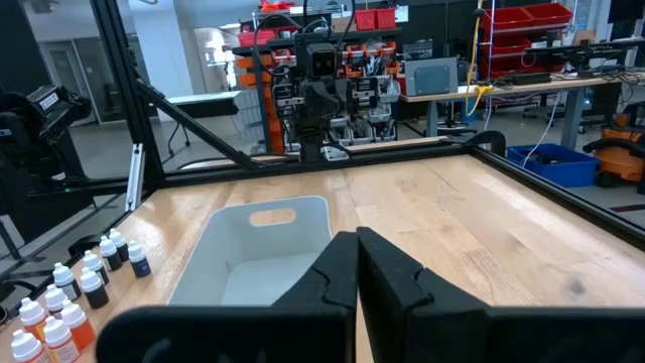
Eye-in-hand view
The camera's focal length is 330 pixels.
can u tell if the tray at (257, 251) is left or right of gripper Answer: left
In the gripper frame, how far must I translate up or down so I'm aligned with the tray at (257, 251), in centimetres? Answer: 17.6 down
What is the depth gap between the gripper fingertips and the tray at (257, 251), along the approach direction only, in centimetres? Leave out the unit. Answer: 27.2
